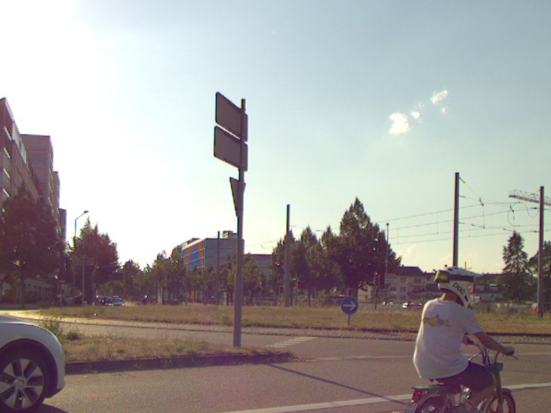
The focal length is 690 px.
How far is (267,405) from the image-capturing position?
8.07 m

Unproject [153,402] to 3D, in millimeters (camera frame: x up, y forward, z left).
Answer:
(-2194, 7791, 1422)

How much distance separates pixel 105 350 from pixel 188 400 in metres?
3.69

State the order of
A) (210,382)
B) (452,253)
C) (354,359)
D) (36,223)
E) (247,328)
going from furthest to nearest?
(36,223), (452,253), (247,328), (354,359), (210,382)

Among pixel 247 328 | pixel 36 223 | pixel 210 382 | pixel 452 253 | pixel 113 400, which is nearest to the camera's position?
pixel 113 400

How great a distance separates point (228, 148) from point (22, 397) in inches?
299

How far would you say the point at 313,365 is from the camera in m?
12.1

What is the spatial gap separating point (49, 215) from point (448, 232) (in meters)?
43.0

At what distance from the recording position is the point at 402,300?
20.0 feet

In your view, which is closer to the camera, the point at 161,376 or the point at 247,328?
the point at 161,376

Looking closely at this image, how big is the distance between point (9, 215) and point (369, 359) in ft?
200

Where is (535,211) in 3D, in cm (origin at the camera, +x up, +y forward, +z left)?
(-48, 5024, -1750)

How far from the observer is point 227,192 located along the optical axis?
14.2 metres

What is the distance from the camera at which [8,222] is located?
228ft

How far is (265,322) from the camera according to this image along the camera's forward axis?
75.3ft

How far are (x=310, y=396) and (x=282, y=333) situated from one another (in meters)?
10.6

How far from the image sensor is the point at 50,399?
764 centimetres

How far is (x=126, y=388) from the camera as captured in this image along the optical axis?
8791 millimetres

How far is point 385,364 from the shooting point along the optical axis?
608cm

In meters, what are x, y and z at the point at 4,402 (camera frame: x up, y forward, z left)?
(-2.12, 7.40, 3.08)

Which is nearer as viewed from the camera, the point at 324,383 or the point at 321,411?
the point at 321,411

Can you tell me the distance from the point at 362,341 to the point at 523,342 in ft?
14.4

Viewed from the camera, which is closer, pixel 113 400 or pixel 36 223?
pixel 113 400
